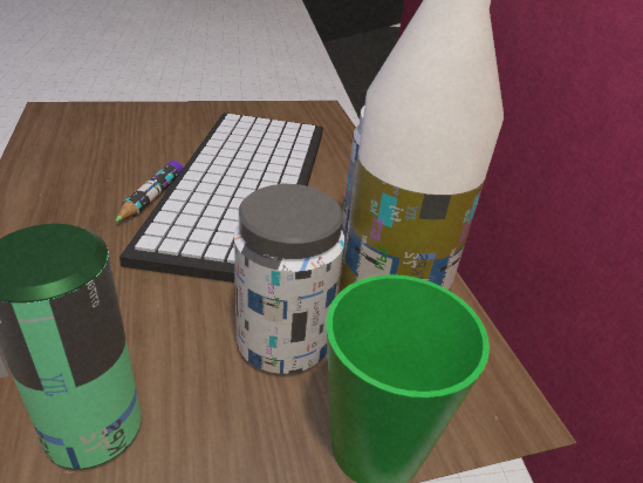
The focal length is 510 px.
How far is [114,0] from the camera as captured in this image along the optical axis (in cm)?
110.5

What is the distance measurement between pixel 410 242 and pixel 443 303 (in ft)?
0.127

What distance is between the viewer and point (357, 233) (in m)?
0.311

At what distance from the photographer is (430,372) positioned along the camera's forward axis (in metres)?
0.302

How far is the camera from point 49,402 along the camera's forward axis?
0.253 metres

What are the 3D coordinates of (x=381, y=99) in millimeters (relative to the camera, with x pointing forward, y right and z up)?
(262, 31, 73)

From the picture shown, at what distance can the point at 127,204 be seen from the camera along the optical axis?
47.5cm

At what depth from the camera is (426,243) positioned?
0.951 feet

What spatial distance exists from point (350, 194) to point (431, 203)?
14.1 cm

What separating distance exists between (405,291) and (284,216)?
0.083 metres

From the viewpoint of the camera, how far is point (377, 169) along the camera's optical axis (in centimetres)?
27.7

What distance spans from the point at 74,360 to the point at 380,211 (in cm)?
16.9

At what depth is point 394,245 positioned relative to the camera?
0.294 metres

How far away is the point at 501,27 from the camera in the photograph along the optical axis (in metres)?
0.982

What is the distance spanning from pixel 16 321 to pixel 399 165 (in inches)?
7.43

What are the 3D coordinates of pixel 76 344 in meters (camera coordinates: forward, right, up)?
(0.236, -0.110, -0.046)

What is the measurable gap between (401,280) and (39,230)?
18.3 cm

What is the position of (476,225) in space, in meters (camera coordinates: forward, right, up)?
(1.109, 0.342, 0.035)
